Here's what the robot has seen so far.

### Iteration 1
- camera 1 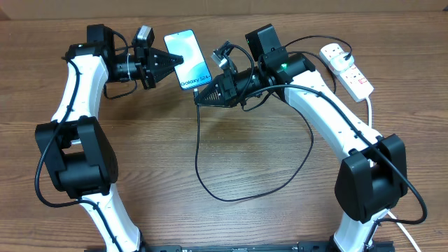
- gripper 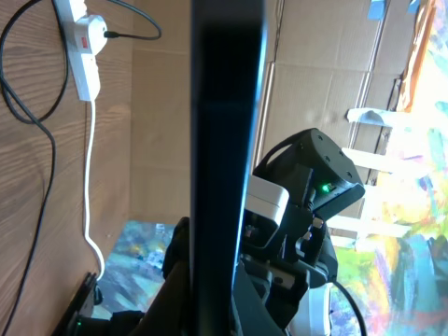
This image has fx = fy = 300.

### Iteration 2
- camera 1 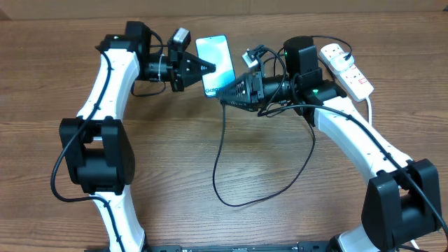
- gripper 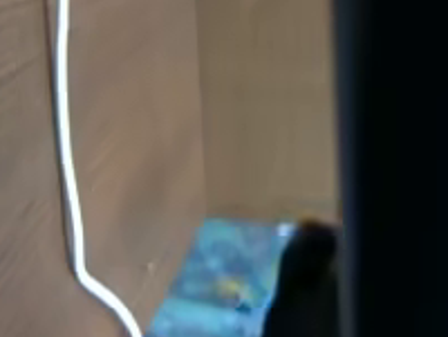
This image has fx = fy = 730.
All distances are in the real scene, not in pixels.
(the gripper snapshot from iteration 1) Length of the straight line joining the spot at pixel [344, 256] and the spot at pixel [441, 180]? about 42.8 cm
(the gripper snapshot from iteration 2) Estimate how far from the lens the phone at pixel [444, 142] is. about 4.4 cm
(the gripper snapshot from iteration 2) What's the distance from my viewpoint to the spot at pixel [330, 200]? about 102.5 cm
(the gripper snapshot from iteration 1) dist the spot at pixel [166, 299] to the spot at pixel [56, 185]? about 49.7 cm
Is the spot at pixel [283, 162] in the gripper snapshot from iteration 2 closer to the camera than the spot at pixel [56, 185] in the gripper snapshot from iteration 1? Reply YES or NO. NO
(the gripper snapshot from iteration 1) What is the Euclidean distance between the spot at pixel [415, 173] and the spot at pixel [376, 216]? about 19.9 cm
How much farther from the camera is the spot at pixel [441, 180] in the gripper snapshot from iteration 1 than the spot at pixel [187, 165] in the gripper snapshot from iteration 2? 17.1 cm
